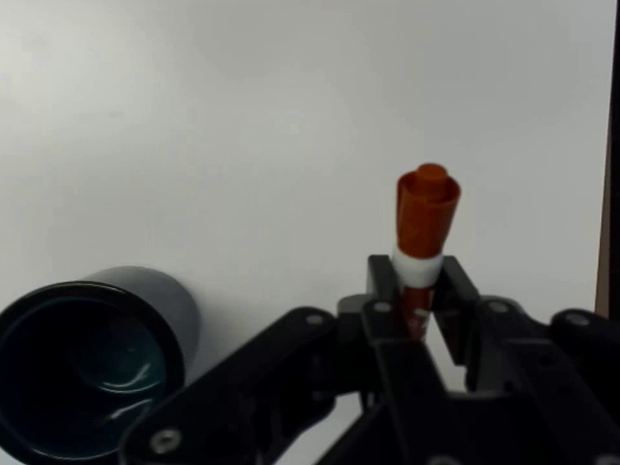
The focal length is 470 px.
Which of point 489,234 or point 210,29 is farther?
point 489,234

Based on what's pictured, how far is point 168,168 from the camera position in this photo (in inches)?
13.16

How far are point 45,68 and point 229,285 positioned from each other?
0.191 meters

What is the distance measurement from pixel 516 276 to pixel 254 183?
8.30 inches

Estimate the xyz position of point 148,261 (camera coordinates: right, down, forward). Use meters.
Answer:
(-0.114, 0.020, 0.337)

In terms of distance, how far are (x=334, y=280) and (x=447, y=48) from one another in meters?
0.189

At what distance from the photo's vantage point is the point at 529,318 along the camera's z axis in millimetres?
123

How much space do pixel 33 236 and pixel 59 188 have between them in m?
0.037

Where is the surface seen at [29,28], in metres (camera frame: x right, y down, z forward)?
(-0.186, -0.135, 0.321)

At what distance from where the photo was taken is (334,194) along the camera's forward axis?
34.5 cm

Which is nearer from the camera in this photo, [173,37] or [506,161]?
[173,37]

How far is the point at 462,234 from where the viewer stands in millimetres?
354

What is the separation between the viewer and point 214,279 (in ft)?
1.121

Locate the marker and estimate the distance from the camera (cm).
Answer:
[426,223], 14.1 cm

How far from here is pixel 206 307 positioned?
1.123 ft

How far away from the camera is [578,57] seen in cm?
35.1

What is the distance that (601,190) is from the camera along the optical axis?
0.358m

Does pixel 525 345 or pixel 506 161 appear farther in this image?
pixel 506 161
